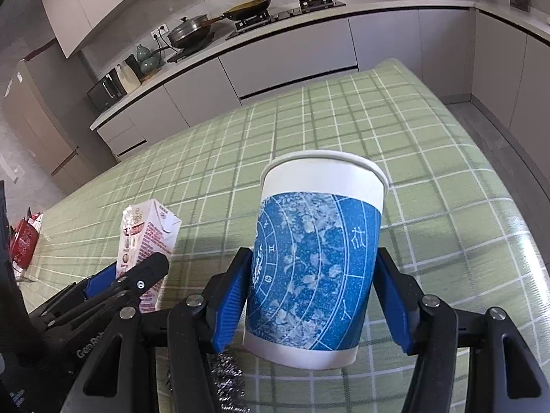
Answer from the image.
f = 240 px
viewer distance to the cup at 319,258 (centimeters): 8.7
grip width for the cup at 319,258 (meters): 0.052
